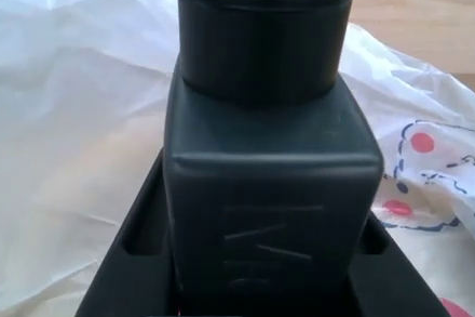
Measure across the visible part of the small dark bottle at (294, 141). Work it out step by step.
Real size: about 3.5 cm
Endpoints: (165, 141), (376, 141)
Apparent size = 376 - 165 = 211 px
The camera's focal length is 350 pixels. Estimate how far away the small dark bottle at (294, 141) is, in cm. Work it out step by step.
Distance from the camera = focal length * real size / apparent size = 350 * 3.5 / 211 = 5.8 cm
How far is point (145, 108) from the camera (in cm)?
22.4
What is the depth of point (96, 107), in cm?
18.7
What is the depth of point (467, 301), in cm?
14.1
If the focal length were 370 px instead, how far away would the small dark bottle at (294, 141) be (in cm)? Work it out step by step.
Distance from the camera = focal length * real size / apparent size = 370 * 3.5 / 211 = 6.1 cm
